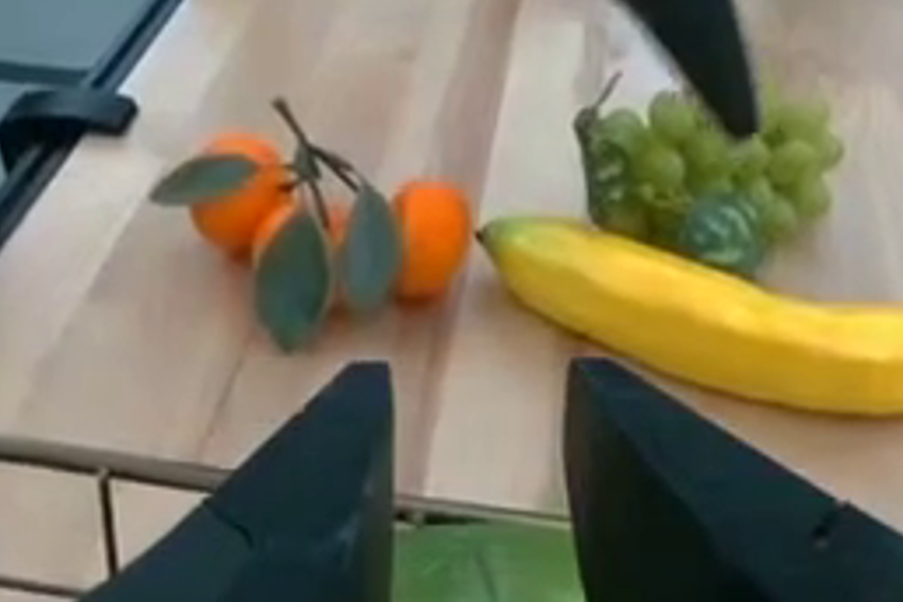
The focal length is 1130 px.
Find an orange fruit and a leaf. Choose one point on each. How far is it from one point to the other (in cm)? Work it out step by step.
Orange fruit: pixel (425, 204), depth ≈ 40.9 cm
Leaf: pixel (295, 260), depth ≈ 39.4 cm
Offset across the image ≈ 5.0 cm
Depth offset = 40.9 - 39.4 = 1.5 cm
Distance = √(offset across the image² + depth offset²) = √(5.0² + 1.5²) = 5.2 cm
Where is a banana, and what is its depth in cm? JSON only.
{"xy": [824, 358], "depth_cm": 36.4}
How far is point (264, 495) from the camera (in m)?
0.075
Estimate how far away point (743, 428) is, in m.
0.373
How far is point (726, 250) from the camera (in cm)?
40.1
